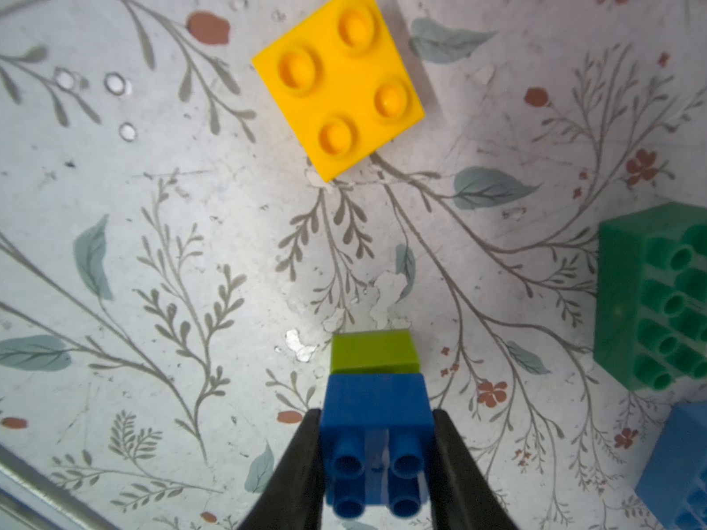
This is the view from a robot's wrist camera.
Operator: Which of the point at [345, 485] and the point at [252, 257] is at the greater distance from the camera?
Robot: The point at [252, 257].
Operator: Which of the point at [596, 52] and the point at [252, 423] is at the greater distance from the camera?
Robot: The point at [252, 423].
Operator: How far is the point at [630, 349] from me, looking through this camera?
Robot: Approx. 10.8cm.
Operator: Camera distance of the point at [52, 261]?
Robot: Approx. 10.7cm.
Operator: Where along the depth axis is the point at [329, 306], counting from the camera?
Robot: Approx. 11.6cm.
